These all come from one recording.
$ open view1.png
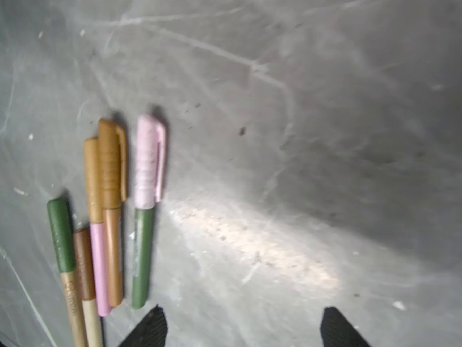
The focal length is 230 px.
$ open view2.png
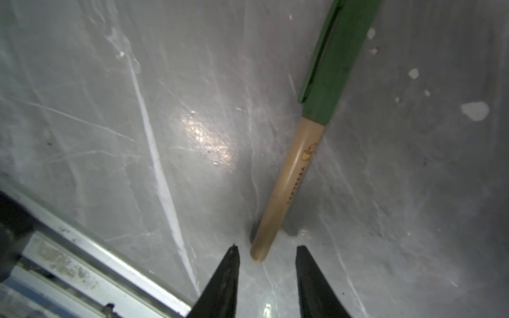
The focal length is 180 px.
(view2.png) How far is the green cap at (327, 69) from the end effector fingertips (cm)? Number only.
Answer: 8.9
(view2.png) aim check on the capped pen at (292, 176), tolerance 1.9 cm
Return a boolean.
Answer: False
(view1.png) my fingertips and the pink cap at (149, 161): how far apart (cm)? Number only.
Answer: 10.3
